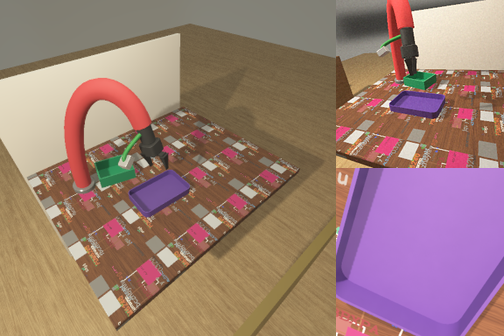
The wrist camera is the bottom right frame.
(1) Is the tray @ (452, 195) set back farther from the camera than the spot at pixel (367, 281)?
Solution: no
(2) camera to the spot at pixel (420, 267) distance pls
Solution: Depth: 10.9 inches.
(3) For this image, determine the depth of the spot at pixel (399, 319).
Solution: Estimated at 11.5 inches.
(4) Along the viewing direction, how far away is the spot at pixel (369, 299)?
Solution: 11.6 inches, roughly.
